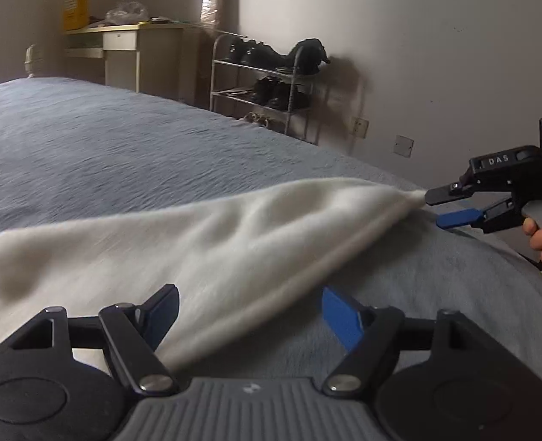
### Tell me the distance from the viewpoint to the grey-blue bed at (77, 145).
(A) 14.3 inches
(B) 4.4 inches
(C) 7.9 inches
A

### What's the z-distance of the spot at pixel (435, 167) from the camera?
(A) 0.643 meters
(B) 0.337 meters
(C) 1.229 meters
C

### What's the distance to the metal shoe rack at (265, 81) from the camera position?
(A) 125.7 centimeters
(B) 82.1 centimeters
A

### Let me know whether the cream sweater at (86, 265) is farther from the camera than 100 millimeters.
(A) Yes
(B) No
A

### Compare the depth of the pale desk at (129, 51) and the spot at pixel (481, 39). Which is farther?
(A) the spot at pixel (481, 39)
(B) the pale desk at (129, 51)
B

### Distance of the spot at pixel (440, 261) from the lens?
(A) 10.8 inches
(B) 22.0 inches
A

